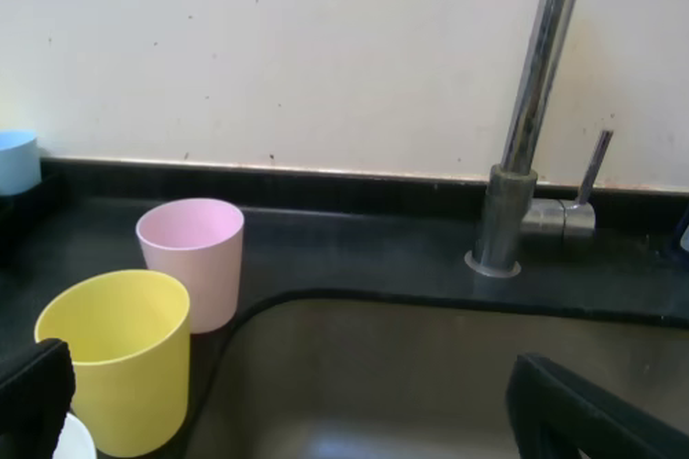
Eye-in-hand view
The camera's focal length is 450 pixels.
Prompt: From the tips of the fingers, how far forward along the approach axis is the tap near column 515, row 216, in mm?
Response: About 257 millimeters along the axis.

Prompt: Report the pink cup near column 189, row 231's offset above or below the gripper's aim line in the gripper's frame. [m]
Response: You'd move 0.10 meters down.

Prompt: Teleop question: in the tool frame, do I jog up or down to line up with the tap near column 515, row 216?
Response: The gripper should go down.

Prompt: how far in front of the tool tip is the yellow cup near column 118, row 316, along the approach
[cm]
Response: 13 centimeters or so.

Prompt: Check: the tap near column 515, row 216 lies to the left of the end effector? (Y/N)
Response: N.

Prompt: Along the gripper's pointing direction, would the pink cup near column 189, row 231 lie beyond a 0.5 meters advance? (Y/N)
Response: N.

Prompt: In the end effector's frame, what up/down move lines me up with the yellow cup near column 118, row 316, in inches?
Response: It's 4 inches down in the gripper's frame.

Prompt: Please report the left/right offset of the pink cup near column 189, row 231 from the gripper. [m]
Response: About 0.08 meters left.

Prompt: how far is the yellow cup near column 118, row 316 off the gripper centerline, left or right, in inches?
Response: 4 inches left or so.

